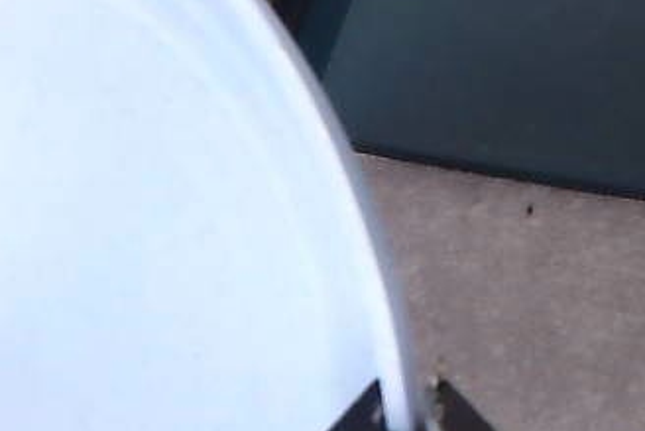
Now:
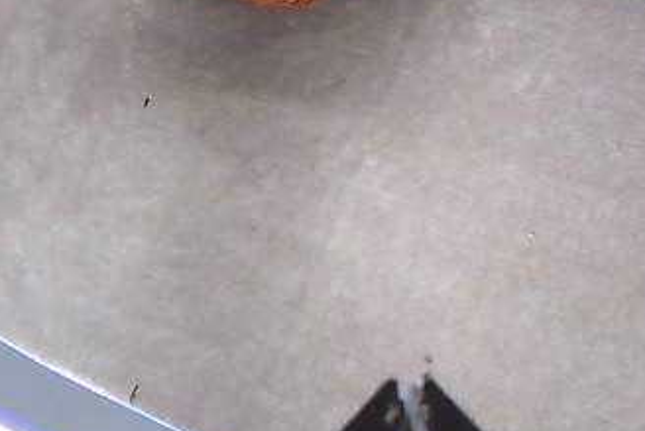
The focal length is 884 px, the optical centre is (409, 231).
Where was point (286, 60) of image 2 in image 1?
hidden
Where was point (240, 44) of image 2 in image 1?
hidden
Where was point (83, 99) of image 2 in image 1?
out of view
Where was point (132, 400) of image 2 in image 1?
out of view
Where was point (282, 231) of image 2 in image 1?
out of view
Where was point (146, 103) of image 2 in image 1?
out of view
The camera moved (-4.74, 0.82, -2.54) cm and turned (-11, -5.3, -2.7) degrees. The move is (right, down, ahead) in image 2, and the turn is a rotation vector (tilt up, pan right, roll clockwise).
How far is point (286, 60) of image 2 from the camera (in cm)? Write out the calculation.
Match in image 1: hidden, so can't triangulate
Depth ≈ 46.4 cm
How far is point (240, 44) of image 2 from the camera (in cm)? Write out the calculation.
Match in image 1: hidden, so can't triangulate
Depth ≈ 47.8 cm
